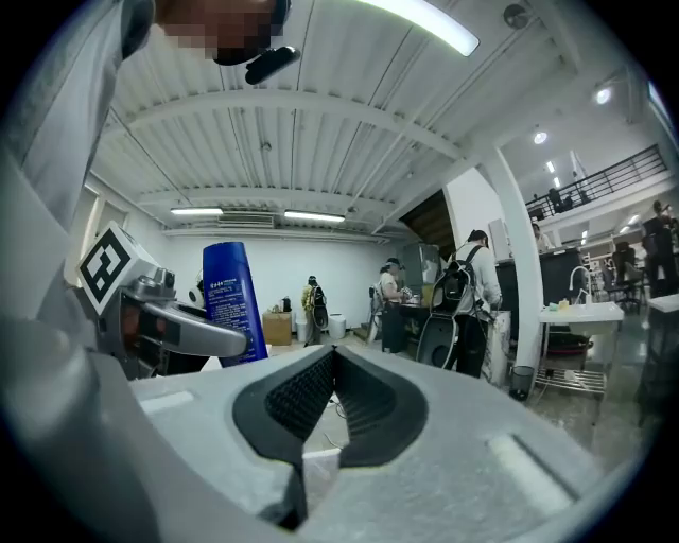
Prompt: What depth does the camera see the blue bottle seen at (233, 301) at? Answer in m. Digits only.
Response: 0.142

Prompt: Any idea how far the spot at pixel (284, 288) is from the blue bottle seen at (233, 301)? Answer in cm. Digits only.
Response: 394.9

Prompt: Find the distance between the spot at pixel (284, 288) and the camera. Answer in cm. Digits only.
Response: 387.9

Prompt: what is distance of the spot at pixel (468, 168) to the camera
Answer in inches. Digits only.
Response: 62.7

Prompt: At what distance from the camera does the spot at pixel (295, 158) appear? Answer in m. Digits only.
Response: 1.960

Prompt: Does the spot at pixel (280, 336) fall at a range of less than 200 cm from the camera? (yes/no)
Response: no

